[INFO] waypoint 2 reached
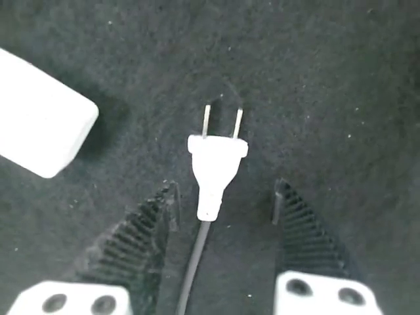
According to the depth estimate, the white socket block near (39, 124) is eleven centimetres from the camera.
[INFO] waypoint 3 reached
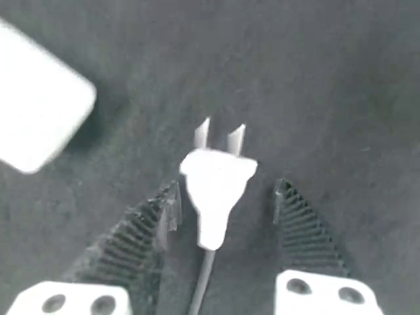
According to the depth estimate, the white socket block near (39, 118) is nine centimetres from the camera.
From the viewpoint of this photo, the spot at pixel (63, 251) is twelve centimetres away.
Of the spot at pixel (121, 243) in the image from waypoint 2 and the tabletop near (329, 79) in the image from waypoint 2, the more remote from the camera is the tabletop near (329, 79) in the image from waypoint 2.
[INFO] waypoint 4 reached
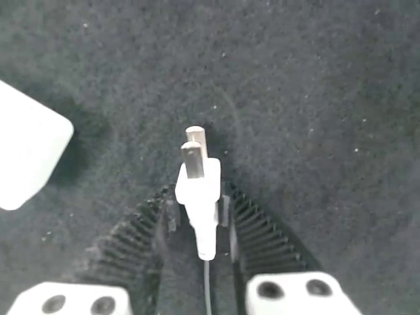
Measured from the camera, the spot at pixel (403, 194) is thirteen centimetres away.
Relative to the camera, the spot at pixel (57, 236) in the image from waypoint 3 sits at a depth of twelve centimetres.
